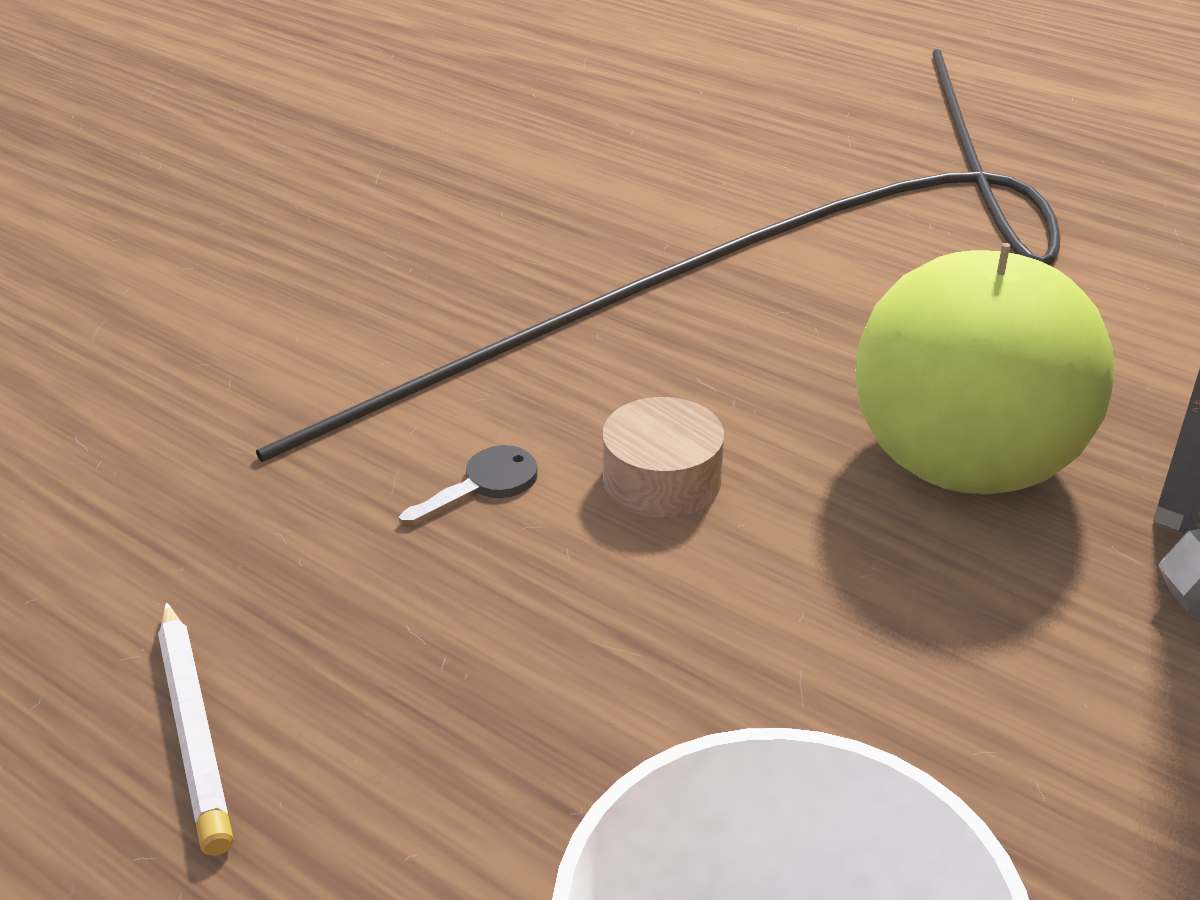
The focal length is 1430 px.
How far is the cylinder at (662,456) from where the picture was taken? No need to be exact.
about 468 millimeters
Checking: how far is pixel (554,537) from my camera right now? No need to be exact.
about 467 millimeters
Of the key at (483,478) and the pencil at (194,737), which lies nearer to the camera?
the pencil
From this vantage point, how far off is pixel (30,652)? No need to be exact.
about 429 millimeters
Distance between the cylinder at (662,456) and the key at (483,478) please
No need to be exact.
about 63 millimeters
